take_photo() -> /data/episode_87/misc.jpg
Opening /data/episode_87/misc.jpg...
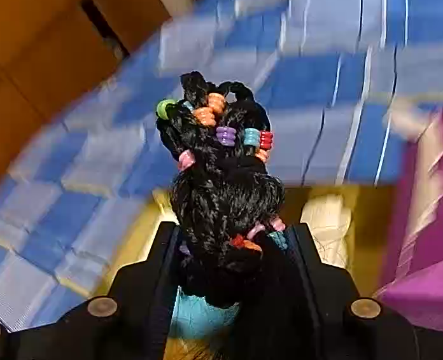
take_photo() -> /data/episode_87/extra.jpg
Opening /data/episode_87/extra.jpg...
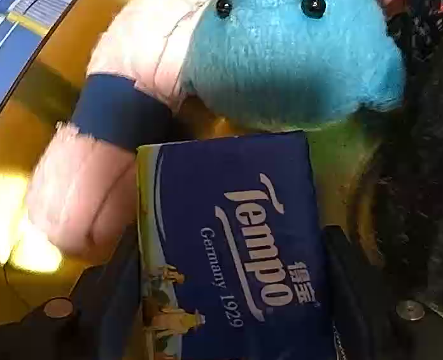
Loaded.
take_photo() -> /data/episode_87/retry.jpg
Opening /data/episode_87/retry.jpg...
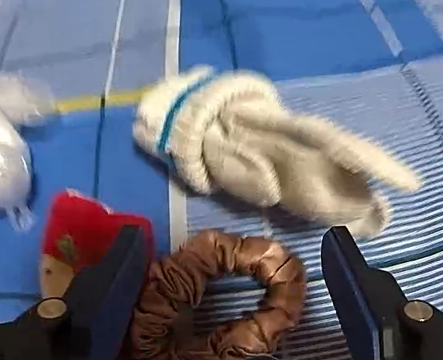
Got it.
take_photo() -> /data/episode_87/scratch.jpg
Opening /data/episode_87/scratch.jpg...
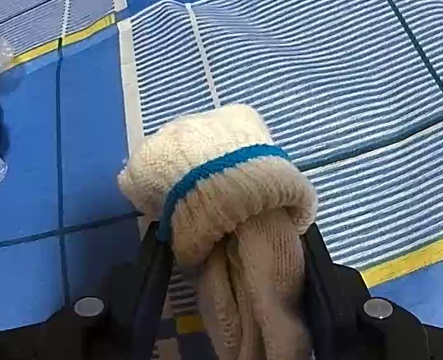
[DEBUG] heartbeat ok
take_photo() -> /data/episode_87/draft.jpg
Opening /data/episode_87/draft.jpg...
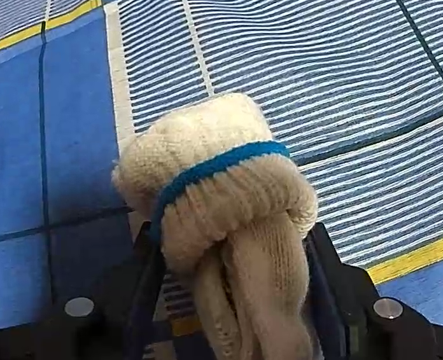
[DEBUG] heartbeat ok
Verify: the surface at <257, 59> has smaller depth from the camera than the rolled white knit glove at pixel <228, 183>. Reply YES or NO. NO.
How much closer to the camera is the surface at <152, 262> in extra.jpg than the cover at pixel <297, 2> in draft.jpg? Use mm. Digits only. 59
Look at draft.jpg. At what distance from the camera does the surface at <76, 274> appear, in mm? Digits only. 144
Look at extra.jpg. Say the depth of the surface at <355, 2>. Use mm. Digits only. 110
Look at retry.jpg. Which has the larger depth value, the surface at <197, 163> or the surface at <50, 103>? surface at <50, 103>
